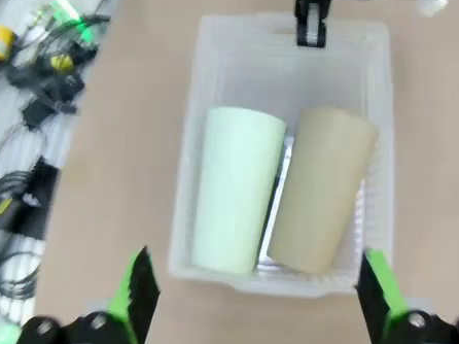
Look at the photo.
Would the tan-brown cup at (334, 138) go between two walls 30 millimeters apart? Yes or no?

No

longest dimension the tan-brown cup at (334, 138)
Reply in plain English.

close to 154 millimeters

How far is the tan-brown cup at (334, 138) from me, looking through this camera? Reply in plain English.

Roughly 336 millimeters from the viewpoint.

